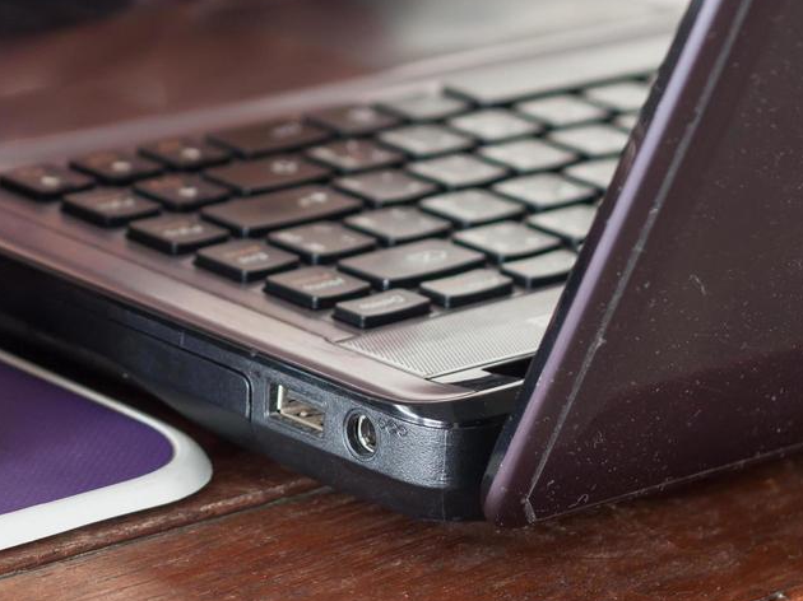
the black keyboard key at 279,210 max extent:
3.5 centimeters
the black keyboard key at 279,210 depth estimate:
66.8 centimeters
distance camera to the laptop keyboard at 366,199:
67.7 centimeters
